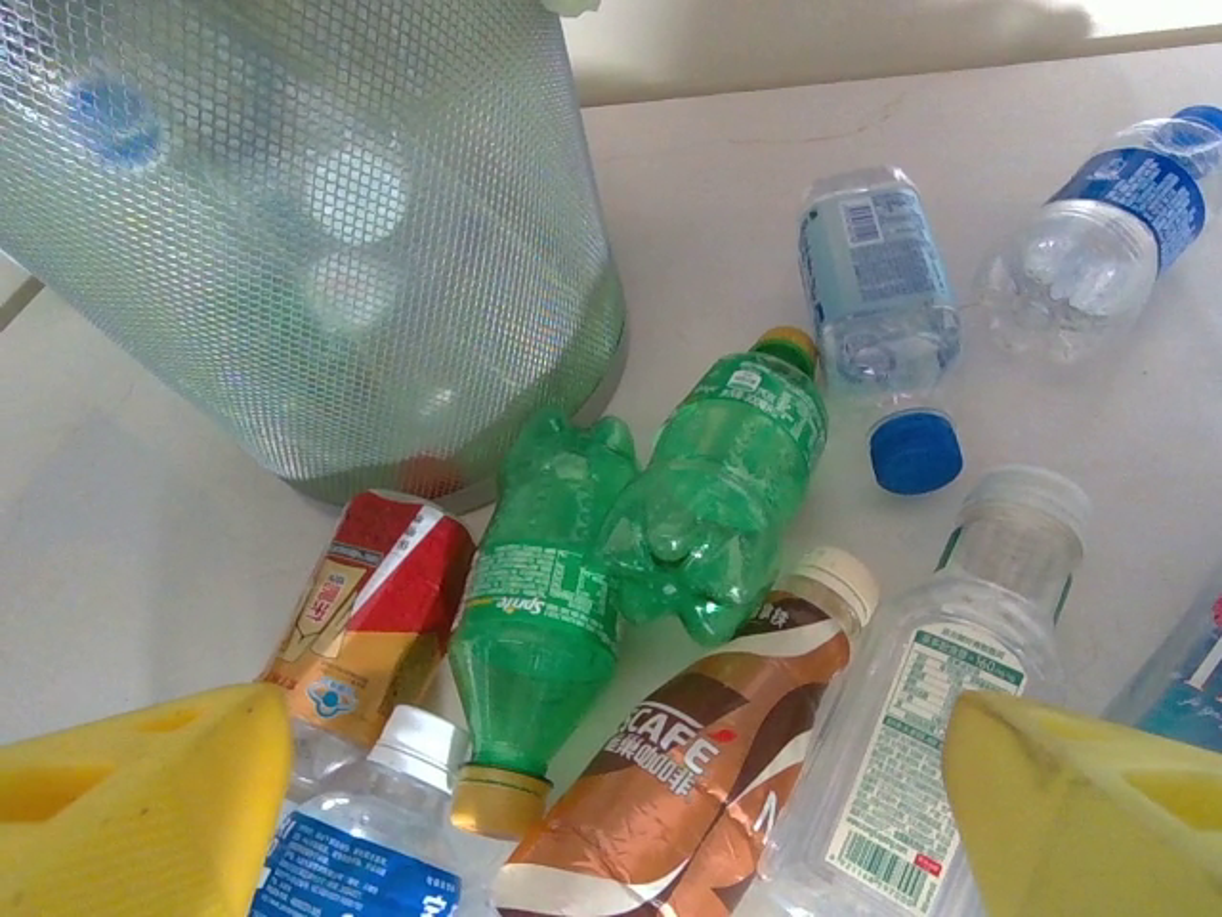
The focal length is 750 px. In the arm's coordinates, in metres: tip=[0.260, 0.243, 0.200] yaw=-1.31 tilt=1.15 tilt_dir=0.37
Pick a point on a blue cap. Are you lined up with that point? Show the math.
Blue cap: at (913, 444)
Going straight down, the gripper lands at: (733, 894)
Offset right in the image ≈ 0.081 m
Offset up in the image ≈ 0.147 m
Image right, in the arm's axes = (cos(yaw), sin(yaw)) = (cos(-1.31), sin(-1.31)) = (0.258, -0.966)
Image up, in the arm's axes = (-sin(yaw), cos(yaw)) = (0.966, 0.258)
Move = offset right * image right + offset up * image up = 0.081 * (0.258, -0.966) + 0.147 * (0.966, 0.258) = (0.163, -0.040) m
New position = tip + move = (0.260, 0.243) + (0.163, -0.040) = (0.423, 0.203) m
Distance to move = sqrt(0.163^2 + (-0.040)^2) = 0.168 m
Lined up (within 0.02 m)? 0.168 >= 0.02, so no
